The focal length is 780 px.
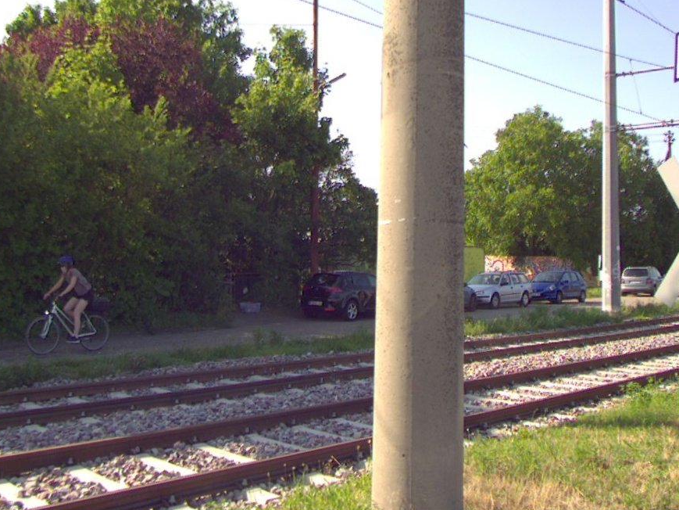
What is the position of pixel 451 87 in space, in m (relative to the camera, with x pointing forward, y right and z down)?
(3.96, 0.55, -0.81)

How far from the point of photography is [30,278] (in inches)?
675

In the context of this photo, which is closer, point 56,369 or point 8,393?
point 8,393

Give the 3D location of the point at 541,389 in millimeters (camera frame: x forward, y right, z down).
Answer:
(10987, 2728, 1778)

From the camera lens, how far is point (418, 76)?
395 centimetres

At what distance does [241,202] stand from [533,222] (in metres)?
39.2

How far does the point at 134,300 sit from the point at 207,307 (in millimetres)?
3074

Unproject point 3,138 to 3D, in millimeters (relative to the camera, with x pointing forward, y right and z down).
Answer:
(16410, -7404, -2476)

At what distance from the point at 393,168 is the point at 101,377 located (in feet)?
27.6

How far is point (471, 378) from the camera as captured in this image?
1133 centimetres

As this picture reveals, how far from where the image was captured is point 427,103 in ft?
12.9

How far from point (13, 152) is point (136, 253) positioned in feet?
15.8

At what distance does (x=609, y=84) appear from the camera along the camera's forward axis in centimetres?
2585

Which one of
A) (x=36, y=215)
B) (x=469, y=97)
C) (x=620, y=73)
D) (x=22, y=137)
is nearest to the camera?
(x=469, y=97)

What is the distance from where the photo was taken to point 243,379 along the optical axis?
11.8 meters

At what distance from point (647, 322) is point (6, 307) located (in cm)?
1855

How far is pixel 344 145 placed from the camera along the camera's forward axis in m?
25.7

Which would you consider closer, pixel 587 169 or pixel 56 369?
pixel 56 369

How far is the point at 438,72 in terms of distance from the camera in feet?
12.9

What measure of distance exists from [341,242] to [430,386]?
1672 centimetres

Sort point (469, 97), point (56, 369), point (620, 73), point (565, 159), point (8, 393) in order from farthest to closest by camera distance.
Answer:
point (565, 159)
point (620, 73)
point (56, 369)
point (8, 393)
point (469, 97)

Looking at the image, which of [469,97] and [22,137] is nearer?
[469,97]

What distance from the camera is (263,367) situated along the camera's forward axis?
12460 mm
